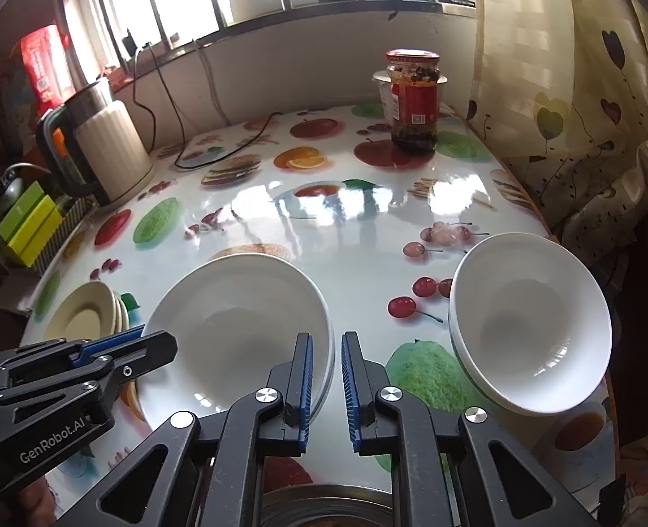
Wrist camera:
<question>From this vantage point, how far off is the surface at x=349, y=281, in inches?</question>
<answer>8.6 inches</answer>
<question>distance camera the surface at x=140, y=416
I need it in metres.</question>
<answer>0.161 metres</answer>
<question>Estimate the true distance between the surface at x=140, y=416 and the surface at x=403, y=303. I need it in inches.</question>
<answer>9.1 inches</answer>
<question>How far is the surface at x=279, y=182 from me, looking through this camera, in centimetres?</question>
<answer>32.9 centimetres</answer>
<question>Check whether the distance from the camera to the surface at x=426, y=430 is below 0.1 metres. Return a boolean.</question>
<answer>True</answer>
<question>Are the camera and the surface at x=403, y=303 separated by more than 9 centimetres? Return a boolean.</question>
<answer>True</answer>
